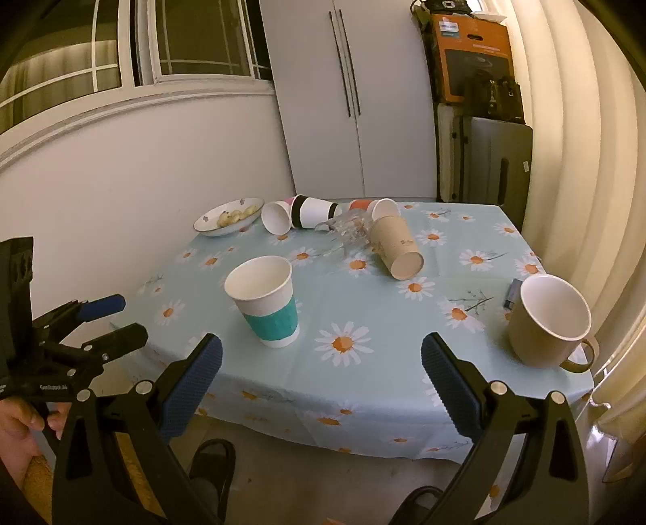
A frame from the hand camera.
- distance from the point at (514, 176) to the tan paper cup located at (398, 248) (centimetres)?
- 101.5 cm.
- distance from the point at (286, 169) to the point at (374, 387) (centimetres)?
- 171.6 cm.
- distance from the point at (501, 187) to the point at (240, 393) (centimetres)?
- 123.9 cm.
